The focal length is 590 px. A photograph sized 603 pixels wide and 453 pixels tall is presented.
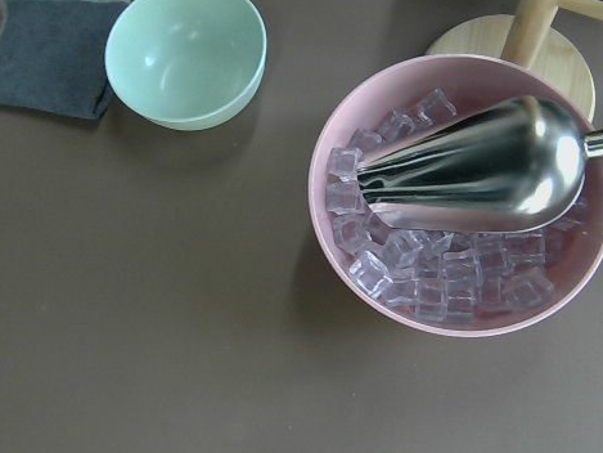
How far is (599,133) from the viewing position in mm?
375

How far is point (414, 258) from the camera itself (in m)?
0.42

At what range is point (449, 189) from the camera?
393 mm

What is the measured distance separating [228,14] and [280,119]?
0.323ft

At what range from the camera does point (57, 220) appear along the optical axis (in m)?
0.52

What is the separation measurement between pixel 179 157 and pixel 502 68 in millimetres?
274

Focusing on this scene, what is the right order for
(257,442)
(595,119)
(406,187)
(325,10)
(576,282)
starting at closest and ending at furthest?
1. (576,282)
2. (406,187)
3. (257,442)
4. (595,119)
5. (325,10)

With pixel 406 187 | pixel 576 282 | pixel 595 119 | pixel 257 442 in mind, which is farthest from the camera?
pixel 595 119

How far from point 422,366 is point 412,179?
14.7 cm

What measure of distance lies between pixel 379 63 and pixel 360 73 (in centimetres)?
2.0

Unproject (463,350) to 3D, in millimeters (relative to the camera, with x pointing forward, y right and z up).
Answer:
(448, 123, -95)

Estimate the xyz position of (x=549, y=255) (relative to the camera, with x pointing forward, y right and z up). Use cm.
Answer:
(40.3, 17.0, -2.0)

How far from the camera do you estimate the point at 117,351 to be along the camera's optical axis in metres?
0.48

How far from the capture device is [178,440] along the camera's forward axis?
0.45 m

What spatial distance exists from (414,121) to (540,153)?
0.11 metres

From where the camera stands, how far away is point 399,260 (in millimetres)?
415

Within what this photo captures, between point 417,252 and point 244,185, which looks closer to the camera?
point 417,252

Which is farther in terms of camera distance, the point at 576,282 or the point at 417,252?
the point at 417,252

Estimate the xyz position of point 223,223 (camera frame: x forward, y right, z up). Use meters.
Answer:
(0.501, -0.066, 0.003)

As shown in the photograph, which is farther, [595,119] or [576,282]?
[595,119]

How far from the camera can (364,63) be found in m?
0.53

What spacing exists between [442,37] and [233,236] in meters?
0.25

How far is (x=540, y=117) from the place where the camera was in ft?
1.23
